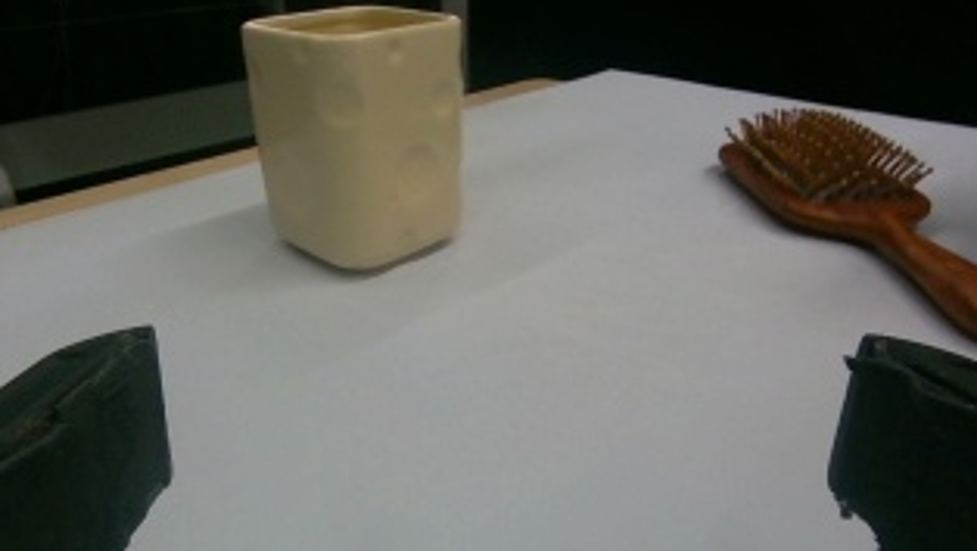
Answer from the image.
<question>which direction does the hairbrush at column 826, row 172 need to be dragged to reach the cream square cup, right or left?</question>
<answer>Left</answer>
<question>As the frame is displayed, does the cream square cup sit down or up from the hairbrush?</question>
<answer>Up</answer>
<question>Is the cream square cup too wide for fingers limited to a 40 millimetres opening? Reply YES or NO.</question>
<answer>YES</answer>
